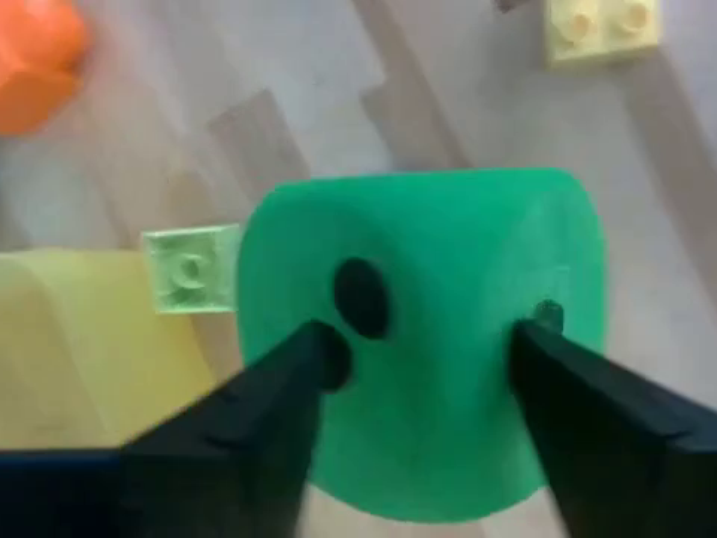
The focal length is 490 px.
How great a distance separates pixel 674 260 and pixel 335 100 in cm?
13.7

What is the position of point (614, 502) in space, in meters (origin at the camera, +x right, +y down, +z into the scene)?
(0.036, 0.033, 0.067)

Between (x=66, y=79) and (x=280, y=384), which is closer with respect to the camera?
(x=280, y=384)

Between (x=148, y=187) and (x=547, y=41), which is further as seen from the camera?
(x=148, y=187)

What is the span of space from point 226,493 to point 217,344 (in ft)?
0.536

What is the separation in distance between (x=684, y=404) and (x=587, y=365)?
16 millimetres

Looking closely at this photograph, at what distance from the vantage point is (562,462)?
8.1cm

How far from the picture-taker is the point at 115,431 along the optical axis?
0.158 metres

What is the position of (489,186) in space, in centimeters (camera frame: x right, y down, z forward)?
(2.8, -1.8, 10.3)

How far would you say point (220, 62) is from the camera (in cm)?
19.1

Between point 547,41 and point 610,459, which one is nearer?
point 610,459

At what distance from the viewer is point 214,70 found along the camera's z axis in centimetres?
19.2

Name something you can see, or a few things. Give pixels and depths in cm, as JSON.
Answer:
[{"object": "green die", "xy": [418, 336], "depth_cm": 9.4}]

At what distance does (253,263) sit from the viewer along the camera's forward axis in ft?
0.390

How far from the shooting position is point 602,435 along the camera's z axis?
69 millimetres

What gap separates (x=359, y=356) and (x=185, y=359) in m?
0.124

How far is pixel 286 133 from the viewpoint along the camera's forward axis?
0.191 metres

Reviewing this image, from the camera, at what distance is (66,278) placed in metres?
0.162
